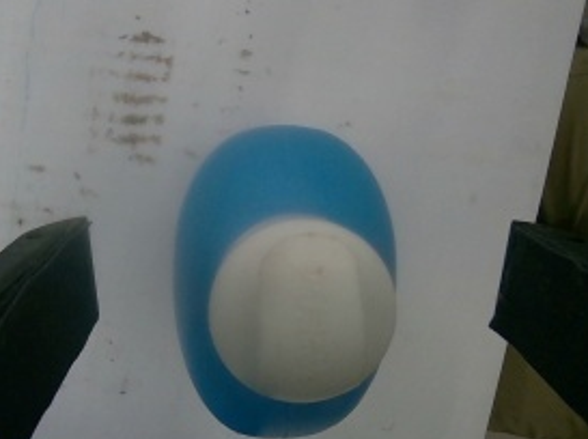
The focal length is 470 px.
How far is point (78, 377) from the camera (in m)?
0.27
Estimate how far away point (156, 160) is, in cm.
26.3
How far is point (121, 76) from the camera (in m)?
0.26
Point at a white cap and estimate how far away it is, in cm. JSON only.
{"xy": [302, 298], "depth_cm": 7.0}
